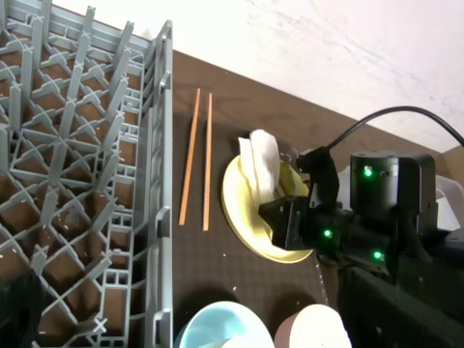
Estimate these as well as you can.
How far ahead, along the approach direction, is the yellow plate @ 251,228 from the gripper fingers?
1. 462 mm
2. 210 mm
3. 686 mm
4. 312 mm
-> 4. 312 mm
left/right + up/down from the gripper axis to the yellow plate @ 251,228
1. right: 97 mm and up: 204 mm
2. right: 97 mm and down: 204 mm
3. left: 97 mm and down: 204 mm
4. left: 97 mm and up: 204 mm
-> 2. right: 97 mm and down: 204 mm
